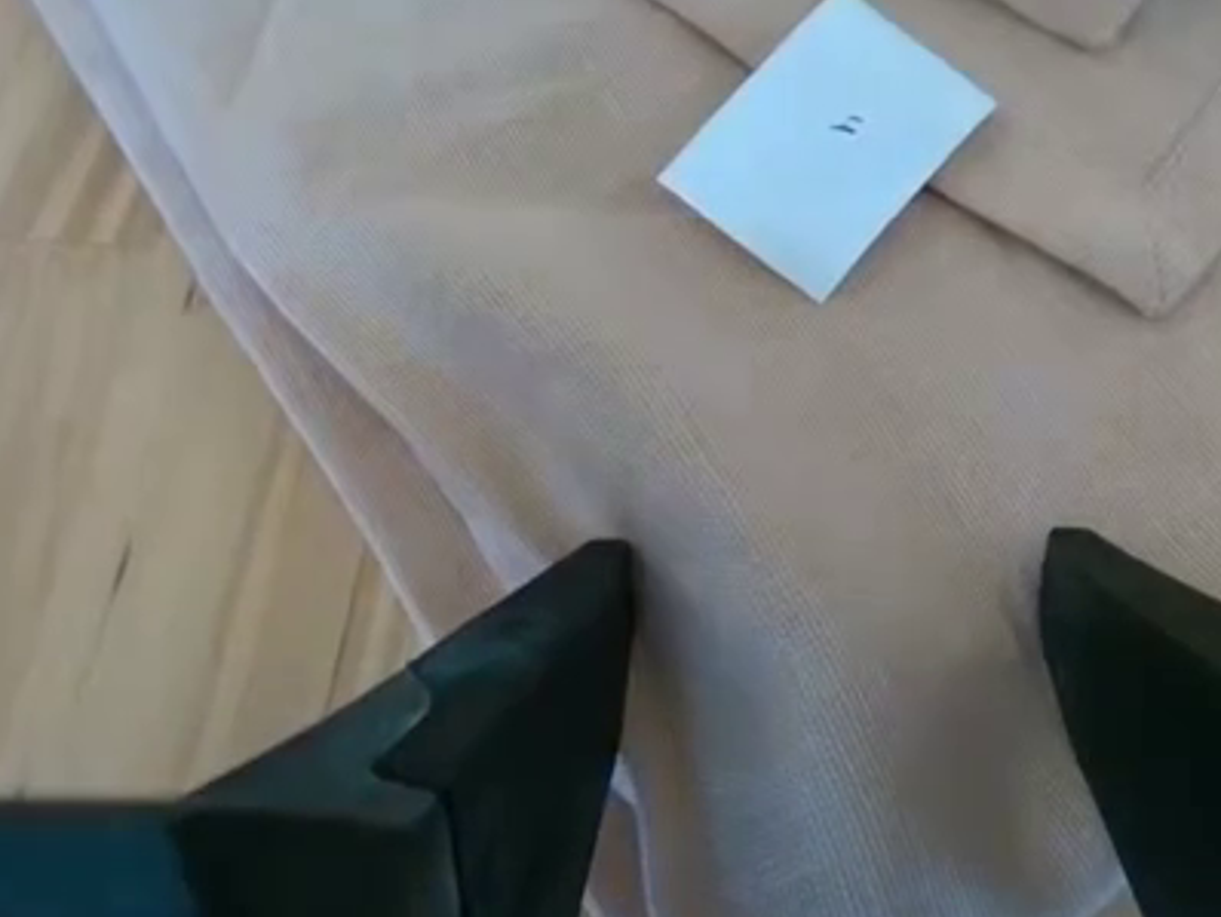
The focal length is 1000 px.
- Before the grasp: does the small white tag located at column 826, row 136 fit within a 0.02 metres grip aperture? Yes or no?
- no
- Find the real distance, not the image one, between the small white tag located at column 826, row 136 and the towel located at column 783, row 489.
- Somewhere around 0.043 metres.
- What's the distance to the small white tag located at column 826, row 136 from the camera position?
- Around 0.120 metres.
